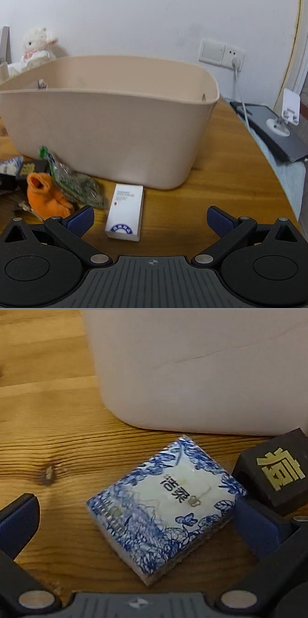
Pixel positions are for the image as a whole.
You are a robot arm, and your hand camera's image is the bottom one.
Question: Give the depth of the gold character at (280, 475) relative to the camera.
1) 15.0 cm
2) 7.0 cm
3) 1.5 cm
4) 3.2 cm
Answer: 1

Question: Give the depth of the blue-and-white tissue pack at (166, 507) relative to the camera.
1) 9.3 cm
2) 5.7 cm
3) 3.5 cm
4) 15.1 cm
Answer: 4

Question: Give the depth of the large beige tub at (231, 355) relative to the camera.
1) 52.3 cm
2) 14.0 cm
3) 27.0 cm
Answer: 2

Question: How much is the width of the blue-and-white tissue pack at (166, 507)?
1) 3.1 cm
2) 12.9 cm
3) 1.5 cm
4) 6.3 cm
Answer: 4

